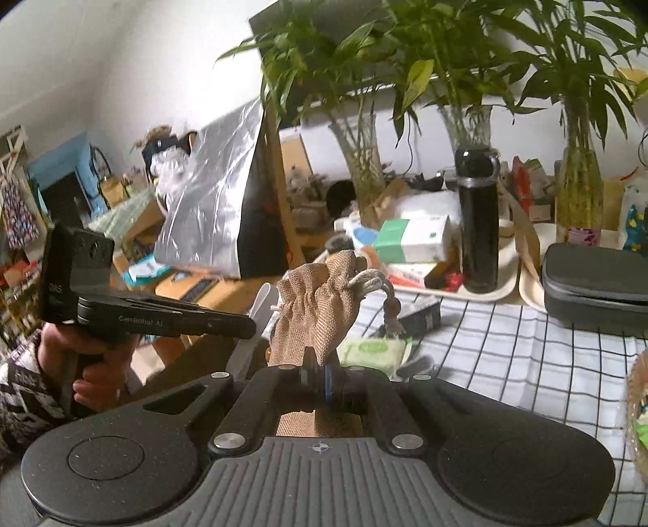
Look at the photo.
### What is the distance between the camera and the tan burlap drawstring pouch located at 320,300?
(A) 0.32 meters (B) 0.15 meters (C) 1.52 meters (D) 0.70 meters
B

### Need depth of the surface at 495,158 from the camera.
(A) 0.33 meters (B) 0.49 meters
A

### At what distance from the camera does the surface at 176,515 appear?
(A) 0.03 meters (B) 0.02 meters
A

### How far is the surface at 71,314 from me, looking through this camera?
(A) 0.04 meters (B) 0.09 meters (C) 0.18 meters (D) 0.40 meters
C

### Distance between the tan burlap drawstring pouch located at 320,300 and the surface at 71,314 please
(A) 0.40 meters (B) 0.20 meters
B

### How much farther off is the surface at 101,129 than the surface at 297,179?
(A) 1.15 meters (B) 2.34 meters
A

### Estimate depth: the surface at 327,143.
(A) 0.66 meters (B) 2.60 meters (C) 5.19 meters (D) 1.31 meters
D

